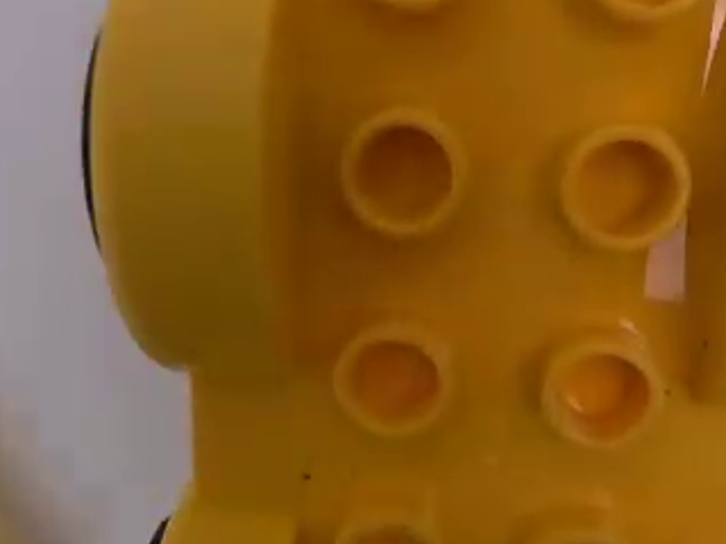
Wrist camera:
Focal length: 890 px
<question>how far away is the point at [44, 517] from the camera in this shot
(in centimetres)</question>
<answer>It's about 23.6cm away.</answer>
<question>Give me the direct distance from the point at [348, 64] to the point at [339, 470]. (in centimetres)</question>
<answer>The distance is about 3.3cm.</answer>
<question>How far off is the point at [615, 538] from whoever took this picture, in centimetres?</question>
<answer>Depth: 6.9cm.</answer>
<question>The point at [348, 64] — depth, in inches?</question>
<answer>Approximately 2.6in.</answer>
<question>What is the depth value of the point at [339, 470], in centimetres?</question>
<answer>Its depth is about 7.4cm.</answer>
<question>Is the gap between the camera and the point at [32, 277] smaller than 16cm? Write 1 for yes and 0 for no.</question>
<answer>0</answer>
